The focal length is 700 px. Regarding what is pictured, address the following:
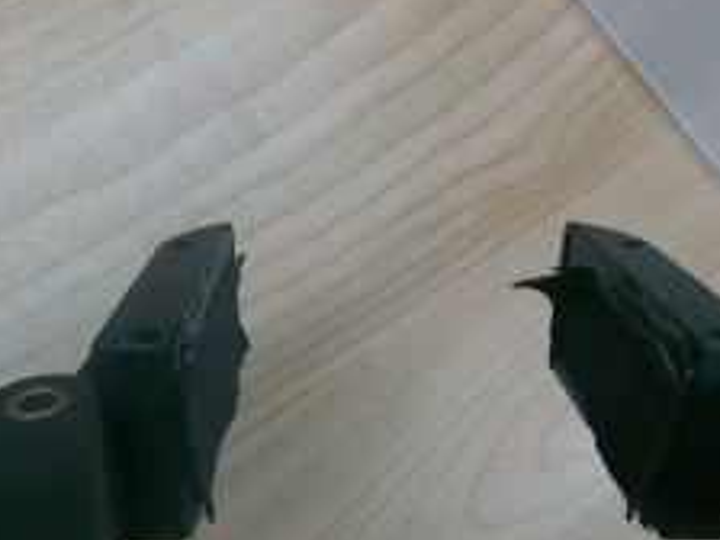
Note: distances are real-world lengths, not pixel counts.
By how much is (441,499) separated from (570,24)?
12.7 centimetres

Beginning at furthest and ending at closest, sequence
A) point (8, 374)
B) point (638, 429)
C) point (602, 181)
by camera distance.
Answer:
point (602, 181) → point (8, 374) → point (638, 429)

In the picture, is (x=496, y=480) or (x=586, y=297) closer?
(x=586, y=297)

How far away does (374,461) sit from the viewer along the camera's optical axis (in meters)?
0.154

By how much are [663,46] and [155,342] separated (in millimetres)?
168

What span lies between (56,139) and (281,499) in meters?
0.097

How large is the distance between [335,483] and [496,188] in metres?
0.081

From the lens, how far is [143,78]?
0.168 metres

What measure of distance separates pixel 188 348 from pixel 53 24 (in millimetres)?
125

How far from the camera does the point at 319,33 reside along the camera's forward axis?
0.582ft

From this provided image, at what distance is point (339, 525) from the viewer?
0.150 meters

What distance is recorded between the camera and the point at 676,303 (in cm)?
8.6

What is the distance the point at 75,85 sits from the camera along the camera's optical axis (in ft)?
0.542

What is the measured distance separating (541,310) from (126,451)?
115 millimetres

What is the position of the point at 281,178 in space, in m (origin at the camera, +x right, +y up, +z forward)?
(-0.019, 0.022, 0.167)

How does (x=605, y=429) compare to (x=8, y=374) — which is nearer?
(x=605, y=429)

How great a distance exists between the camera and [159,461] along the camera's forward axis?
7.7 cm

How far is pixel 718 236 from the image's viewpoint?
17.9 centimetres

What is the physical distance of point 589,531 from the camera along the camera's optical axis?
0.516 ft

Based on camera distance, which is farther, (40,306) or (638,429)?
(40,306)

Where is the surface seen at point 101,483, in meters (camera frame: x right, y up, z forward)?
(-0.023, -0.019, 0.061)

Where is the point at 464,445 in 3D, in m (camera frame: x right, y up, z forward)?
(0.024, -0.040, 0.158)

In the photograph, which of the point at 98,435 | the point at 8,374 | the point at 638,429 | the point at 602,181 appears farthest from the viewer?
the point at 602,181
